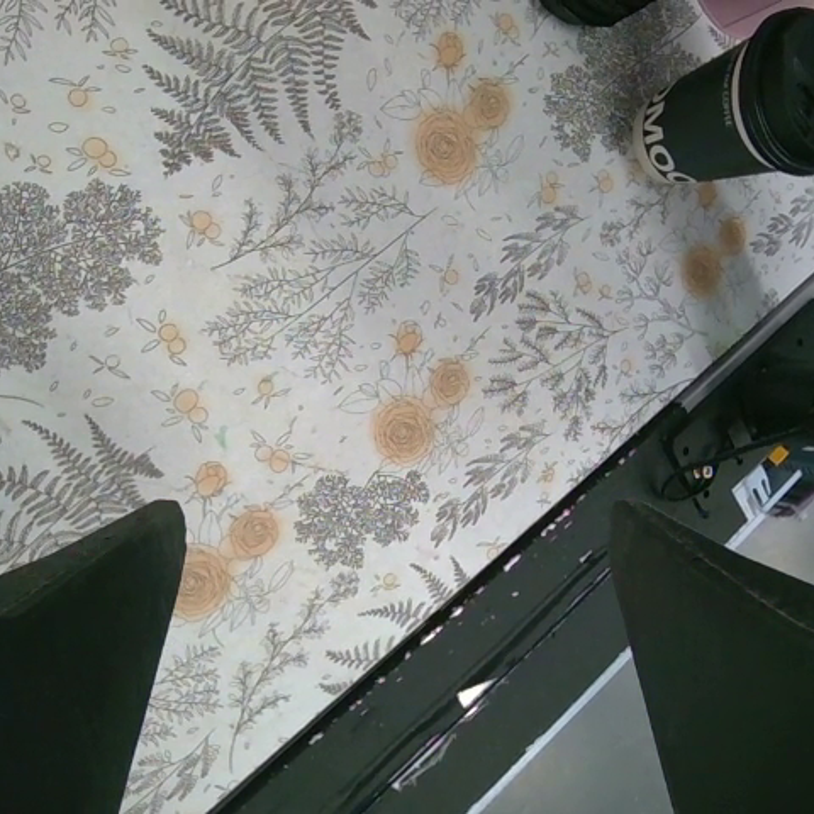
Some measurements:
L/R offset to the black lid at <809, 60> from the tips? right by 219 mm
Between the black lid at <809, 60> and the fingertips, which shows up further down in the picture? the fingertips
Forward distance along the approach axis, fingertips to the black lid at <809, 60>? 319 mm
